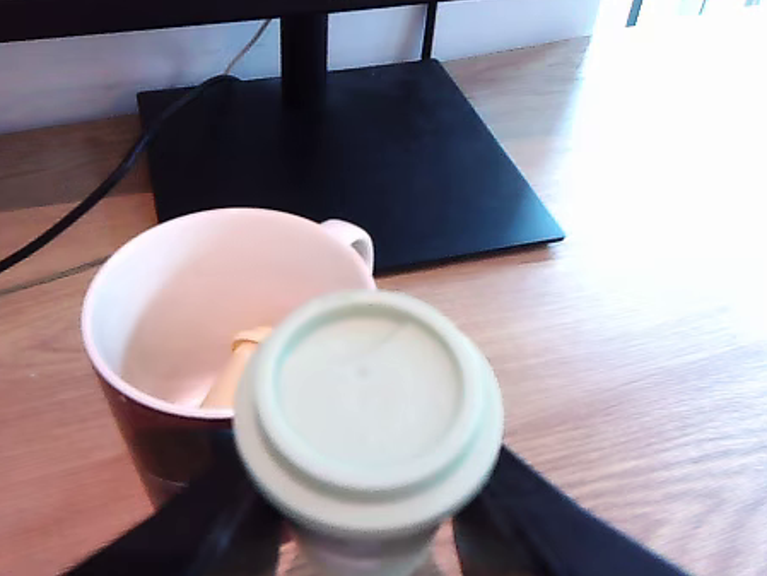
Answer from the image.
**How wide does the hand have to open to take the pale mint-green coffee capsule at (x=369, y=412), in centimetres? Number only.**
3.3

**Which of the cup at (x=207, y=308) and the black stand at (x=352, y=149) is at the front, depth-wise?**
cup

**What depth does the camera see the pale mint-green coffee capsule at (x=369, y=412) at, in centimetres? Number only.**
9.7

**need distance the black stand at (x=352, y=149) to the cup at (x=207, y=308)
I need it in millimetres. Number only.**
173

